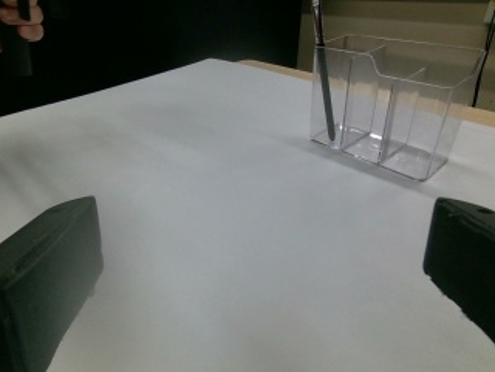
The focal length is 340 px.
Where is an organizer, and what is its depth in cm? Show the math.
Pixel: (392, 96)
Edge pixels: (313, 98), (462, 116)
Span in the image = √((462 - 313)² + (116 - 98)²) = 150 px
True span ≈ 13.0 cm
Distance from the camera = focal length × true span / span in the image = 340 × 13.0 / 150 = 29.5 cm
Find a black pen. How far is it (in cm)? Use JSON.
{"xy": [319, 33], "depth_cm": 31.3}
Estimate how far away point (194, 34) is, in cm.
105.4
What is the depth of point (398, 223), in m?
0.254
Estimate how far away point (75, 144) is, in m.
0.406
